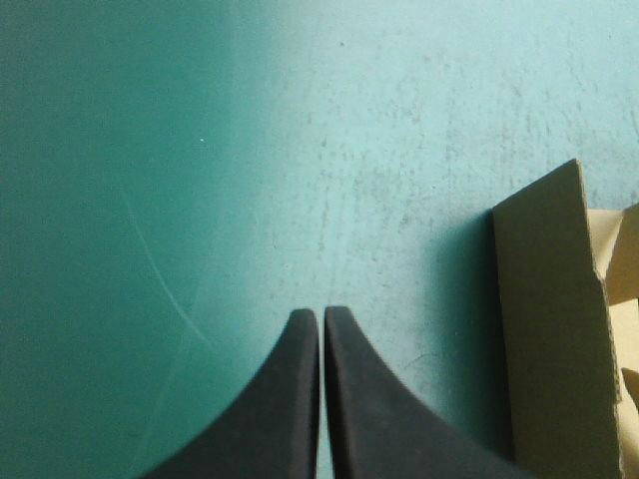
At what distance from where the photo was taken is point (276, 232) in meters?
0.301

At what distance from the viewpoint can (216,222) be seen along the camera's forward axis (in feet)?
0.972

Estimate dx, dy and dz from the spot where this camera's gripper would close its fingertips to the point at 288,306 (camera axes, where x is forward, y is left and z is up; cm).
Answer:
(17.1, 1.8, -2.3)

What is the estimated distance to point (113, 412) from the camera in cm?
26.5

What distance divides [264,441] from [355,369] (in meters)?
0.025

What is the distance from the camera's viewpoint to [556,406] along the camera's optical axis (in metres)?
0.250

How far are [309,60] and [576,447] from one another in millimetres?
267

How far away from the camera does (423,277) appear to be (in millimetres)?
309

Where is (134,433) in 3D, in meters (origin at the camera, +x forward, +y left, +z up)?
(0.264, 0.096, -0.116)

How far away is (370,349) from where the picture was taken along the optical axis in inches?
3.74

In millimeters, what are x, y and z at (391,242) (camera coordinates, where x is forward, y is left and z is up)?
(311, -48, -18)

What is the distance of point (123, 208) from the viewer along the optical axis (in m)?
0.290

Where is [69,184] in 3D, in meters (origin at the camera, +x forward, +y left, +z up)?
(0.288, 0.142, 0.018)

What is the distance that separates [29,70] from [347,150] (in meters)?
0.199

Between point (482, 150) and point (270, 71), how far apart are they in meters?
0.153

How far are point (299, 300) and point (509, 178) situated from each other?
166mm

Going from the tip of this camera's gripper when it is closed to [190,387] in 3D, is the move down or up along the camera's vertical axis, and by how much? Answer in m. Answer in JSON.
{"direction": "down", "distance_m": 0.064}

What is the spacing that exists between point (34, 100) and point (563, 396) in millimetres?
332

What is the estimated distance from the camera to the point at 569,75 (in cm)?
36.4

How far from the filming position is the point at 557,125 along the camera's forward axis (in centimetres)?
35.2

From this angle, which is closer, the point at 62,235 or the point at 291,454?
the point at 291,454

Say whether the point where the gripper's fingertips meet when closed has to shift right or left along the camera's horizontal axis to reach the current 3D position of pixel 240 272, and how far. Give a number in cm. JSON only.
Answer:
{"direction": "left", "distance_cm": 4.6}

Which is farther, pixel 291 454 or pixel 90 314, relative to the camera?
pixel 90 314

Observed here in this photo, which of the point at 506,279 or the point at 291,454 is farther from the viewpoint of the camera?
the point at 506,279

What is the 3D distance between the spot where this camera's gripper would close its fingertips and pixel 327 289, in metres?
0.178
